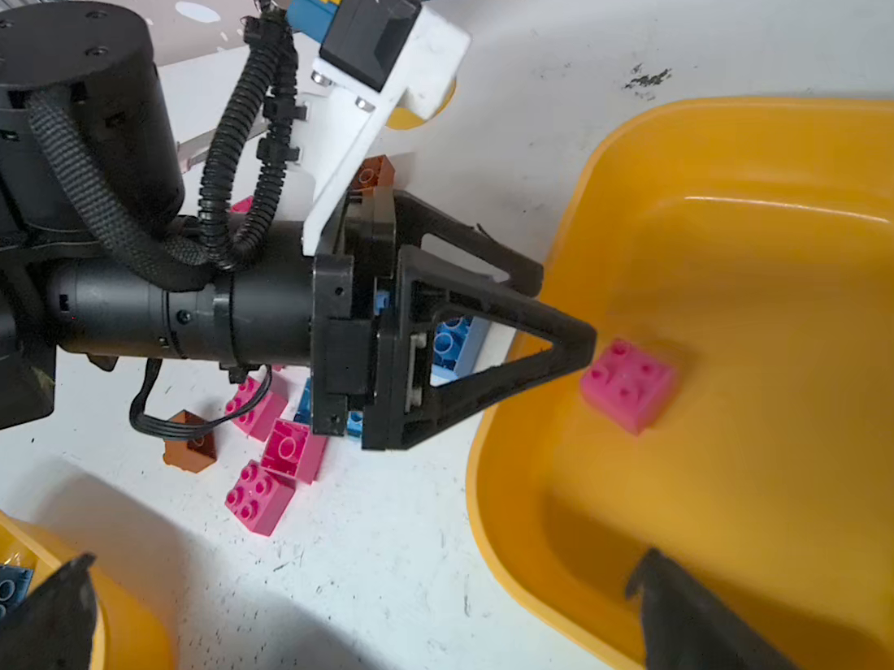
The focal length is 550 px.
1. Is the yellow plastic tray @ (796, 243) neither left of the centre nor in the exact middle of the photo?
yes
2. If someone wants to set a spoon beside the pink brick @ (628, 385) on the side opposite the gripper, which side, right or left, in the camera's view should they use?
right
